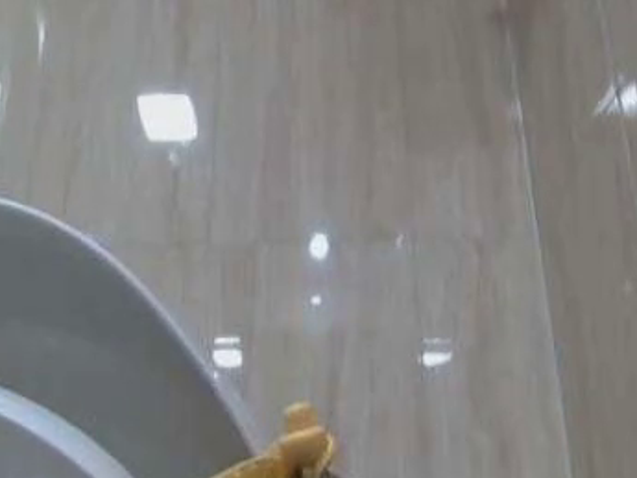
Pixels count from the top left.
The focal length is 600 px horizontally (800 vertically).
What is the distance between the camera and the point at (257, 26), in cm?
103.3 cm

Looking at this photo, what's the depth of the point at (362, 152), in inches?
36.7 in

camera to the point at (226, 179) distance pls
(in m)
0.922 m

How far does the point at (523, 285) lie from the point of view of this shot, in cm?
82.8 cm

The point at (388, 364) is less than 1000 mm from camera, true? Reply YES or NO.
YES

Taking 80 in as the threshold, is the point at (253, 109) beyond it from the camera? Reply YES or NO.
NO

